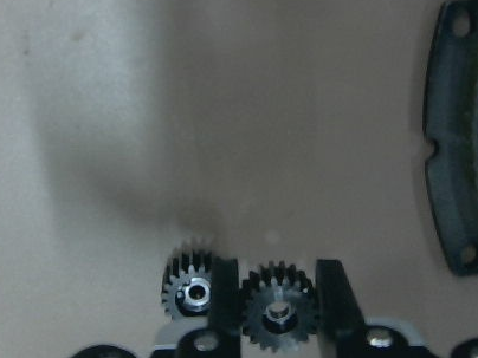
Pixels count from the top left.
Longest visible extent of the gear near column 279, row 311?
2.4 cm

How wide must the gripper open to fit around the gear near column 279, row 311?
1.7 cm

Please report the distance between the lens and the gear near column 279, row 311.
13.9 cm

